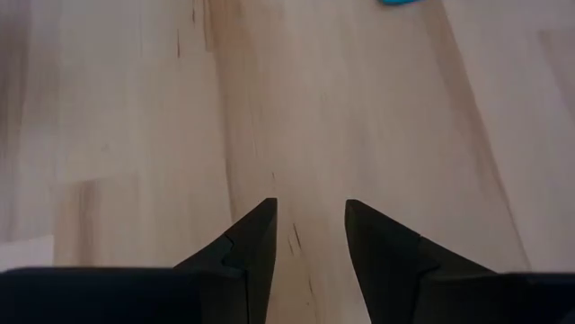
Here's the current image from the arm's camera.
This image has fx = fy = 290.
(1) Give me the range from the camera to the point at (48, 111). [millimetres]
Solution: 162 mm
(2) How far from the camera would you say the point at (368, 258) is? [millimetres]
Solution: 83 mm
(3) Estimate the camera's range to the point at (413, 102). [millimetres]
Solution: 159 mm
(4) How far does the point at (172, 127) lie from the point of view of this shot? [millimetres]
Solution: 158 mm
